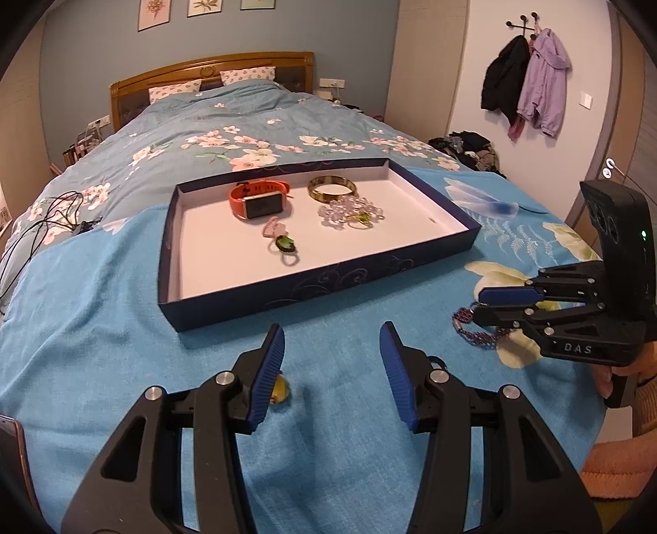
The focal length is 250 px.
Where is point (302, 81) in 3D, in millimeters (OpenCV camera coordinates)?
(-251, -1567, 1736)

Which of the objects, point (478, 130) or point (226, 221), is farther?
point (478, 130)

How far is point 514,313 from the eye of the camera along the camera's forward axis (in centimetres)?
14.9

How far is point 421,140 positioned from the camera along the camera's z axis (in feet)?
6.521

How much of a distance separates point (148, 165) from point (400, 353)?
66.0 centimetres

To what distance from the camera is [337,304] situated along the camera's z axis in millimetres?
185

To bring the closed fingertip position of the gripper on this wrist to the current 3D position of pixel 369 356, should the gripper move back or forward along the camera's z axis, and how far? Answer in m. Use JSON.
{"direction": "forward", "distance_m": 0.025}

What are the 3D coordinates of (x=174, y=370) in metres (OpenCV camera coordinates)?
(-0.101, 0.068, 0.129)

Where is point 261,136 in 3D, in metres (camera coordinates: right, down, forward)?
(-0.234, -0.430, 0.752)

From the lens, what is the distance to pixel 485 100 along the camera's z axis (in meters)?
1.182

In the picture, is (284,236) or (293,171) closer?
(284,236)

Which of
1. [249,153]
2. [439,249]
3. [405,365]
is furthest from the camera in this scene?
[249,153]

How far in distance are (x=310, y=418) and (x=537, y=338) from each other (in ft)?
0.496

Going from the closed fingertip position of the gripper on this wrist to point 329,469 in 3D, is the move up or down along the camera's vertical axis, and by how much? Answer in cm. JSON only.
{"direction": "down", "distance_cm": 7.3}

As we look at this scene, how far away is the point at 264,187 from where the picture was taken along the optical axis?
284 mm

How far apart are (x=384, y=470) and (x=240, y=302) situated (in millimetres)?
136

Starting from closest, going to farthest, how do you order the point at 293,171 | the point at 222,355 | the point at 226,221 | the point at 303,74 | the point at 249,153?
the point at 222,355 < the point at 226,221 < the point at 293,171 < the point at 249,153 < the point at 303,74

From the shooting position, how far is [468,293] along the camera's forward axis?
203 mm

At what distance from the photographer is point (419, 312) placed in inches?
7.25

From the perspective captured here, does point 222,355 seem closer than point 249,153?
Yes

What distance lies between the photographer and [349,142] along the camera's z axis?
802mm

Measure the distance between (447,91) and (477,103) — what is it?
31.6 centimetres

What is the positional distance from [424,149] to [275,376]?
95.6 centimetres

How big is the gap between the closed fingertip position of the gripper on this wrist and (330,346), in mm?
34

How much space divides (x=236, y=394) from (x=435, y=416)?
0.205ft

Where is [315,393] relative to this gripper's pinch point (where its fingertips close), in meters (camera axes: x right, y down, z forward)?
(-0.009, 0.041, 0.004)

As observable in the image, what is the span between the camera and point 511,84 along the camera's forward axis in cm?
90.7
